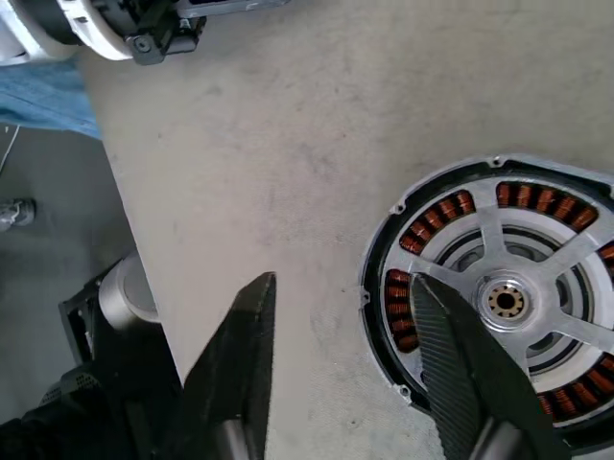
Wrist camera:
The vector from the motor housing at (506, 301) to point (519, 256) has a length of 1.4cm.
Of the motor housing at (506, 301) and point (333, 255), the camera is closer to the motor housing at (506, 301).
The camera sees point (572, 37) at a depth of 13.7cm.
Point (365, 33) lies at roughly 17.3cm from the camera.
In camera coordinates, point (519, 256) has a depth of 11.1cm.
